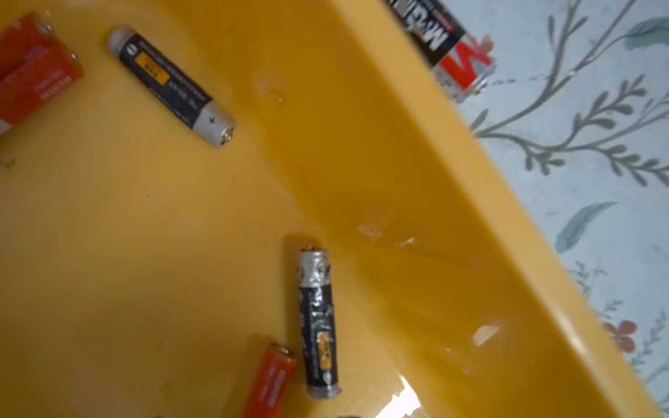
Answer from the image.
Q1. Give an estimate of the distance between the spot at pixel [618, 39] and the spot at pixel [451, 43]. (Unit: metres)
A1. about 0.054 m

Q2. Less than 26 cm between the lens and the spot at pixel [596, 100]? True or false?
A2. true

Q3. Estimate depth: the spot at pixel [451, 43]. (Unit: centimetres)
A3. about 11.3 cm

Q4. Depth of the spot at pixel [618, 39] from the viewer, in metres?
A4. about 0.129 m

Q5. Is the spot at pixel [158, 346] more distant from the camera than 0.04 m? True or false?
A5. true

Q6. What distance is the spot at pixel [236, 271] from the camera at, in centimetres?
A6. about 9.7 cm

